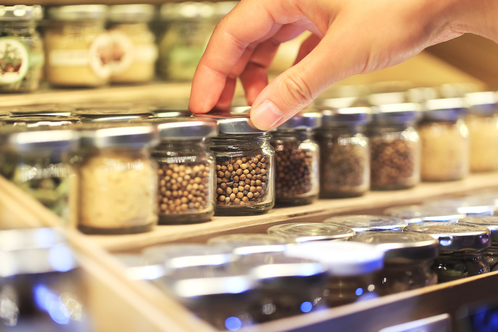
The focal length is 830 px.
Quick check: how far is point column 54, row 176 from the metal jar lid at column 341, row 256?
~16.3 cm.
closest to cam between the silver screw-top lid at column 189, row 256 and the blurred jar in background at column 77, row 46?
The silver screw-top lid.
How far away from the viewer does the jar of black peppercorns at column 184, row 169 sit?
~50.3 cm.
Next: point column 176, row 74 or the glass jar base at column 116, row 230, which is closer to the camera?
The glass jar base at column 116, row 230.
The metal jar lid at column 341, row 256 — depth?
~43.5 cm.
